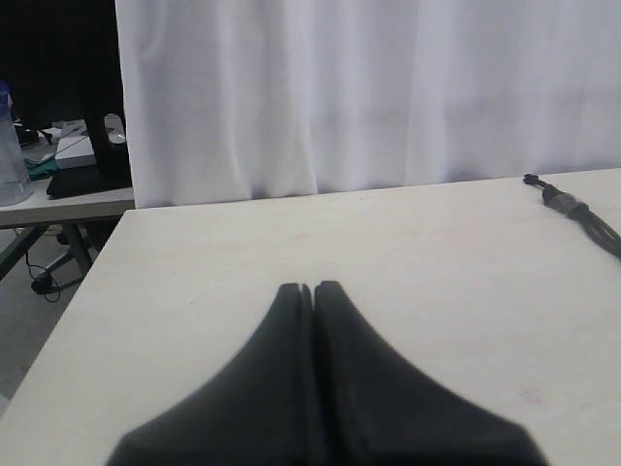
distance from the surface at [368, 302] to the surface at [142, 183] is roughly 15.2 inches
Given the surface at [142, 183] and the surface at [604, 270], the farther one from the lens is the surface at [142, 183].
Relative to the camera, the surface at [281, 123] is deeper than the surface at [436, 365] by 10.2 inches.
The camera is separated from the surface at [268, 63] by 24.1 inches.
The surface at [368, 302] sits 18.2 inches from the camera.
The camera sees the surface at [19, 293] at a depth of 72.7 inches.
